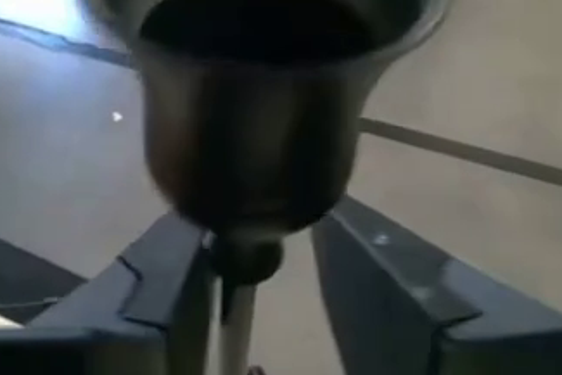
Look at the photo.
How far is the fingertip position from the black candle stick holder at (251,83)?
52 millimeters
